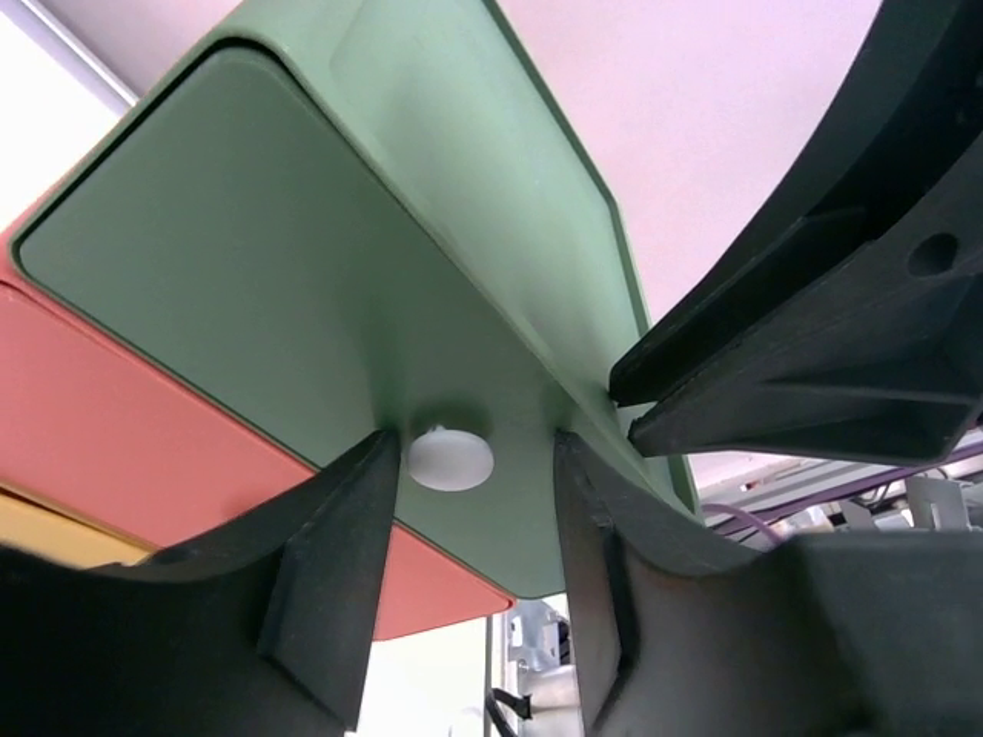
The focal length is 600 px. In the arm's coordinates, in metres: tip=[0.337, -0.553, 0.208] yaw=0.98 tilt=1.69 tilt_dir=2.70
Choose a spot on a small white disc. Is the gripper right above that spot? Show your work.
Small white disc: at (452, 458)
Spot straight below the gripper: (470, 444)
Error right in the picture ≈ -0.007 m
Error up in the picture ≈ -0.011 m
Picture right, in the arm's axes = (cos(yaw), sin(yaw)) = (cos(0.98), sin(0.98)) = (0.557, 0.830)
Picture up, in the arm's axes = (-sin(yaw), cos(yaw)) = (-0.830, 0.557)
Move = error right × picture right + error up × picture up = -0.007 × (0.557, 0.830) + (-0.011) × (-0.830, 0.557) = (0.005, -0.012) m
New position = tip + move = (0.337, -0.553) + (0.005, -0.012) = (0.342, -0.565) m
Length of the move = √(0.005² + (-0.012)²) = 0.013 m
Lined up (within 0.02 m)? 0.013 < 0.02, so yes
